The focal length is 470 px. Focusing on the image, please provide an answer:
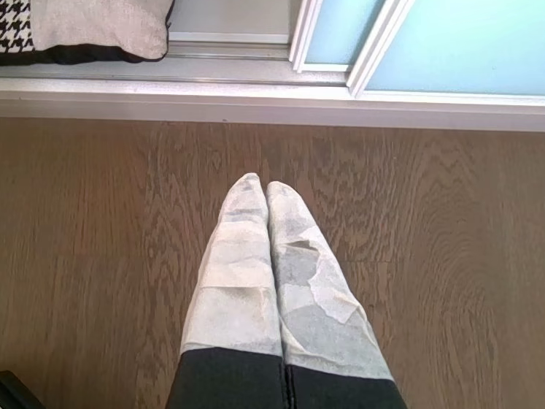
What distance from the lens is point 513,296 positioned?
0.78 metres

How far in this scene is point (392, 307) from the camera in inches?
29.48

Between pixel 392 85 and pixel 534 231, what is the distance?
345 millimetres

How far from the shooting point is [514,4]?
0.57 metres

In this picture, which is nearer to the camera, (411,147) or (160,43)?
(160,43)

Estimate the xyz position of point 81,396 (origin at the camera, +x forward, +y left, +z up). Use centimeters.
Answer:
(64.9, 28.0, -28.1)

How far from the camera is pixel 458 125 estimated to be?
83.3 cm

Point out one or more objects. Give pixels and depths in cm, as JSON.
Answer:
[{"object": "cushion", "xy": [13, 5], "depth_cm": 59.5}]

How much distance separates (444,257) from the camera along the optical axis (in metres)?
0.78

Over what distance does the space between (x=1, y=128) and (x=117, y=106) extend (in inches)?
8.08

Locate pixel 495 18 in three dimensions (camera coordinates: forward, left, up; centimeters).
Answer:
(59.6, -26.3, 22.1)

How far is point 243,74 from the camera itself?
2.435 feet

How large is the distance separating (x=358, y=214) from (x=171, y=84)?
36.2 centimetres

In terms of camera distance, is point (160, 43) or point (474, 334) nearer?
point (160, 43)

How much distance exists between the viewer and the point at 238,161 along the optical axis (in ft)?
2.56

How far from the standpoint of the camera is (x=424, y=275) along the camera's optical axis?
770 millimetres

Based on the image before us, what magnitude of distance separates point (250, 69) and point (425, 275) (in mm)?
426
